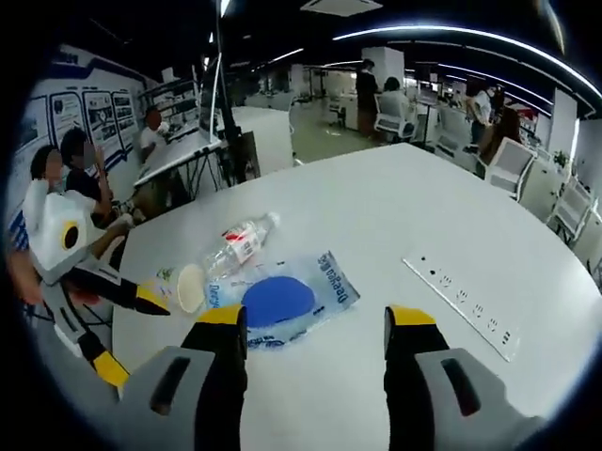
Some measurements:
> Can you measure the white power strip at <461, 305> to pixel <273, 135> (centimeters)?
197.7 cm
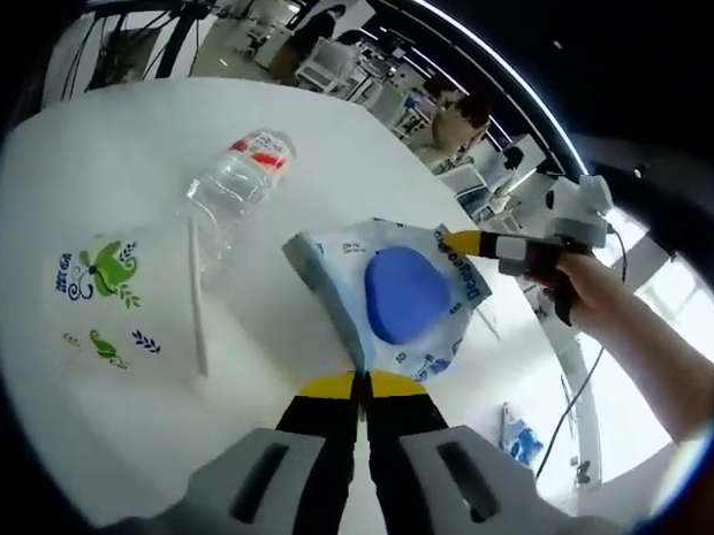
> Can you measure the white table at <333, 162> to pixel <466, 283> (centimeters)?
25.7 cm
